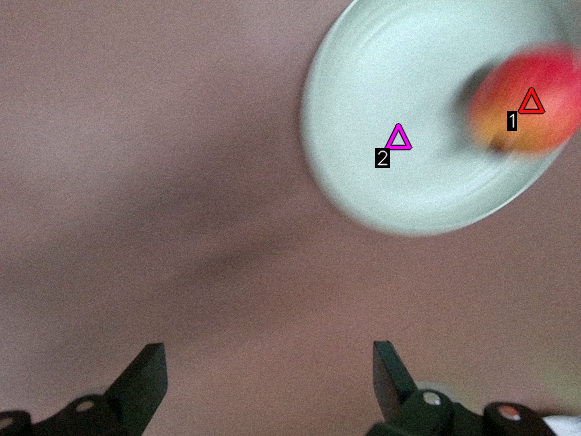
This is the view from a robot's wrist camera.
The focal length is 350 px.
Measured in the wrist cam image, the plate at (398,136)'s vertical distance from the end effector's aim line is 12 cm up.
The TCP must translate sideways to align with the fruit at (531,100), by 18 cm to the right.
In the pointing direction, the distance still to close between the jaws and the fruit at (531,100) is 10 cm.
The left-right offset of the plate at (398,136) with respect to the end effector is 11 cm to the right.
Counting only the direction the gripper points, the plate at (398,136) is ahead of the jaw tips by 16 cm.
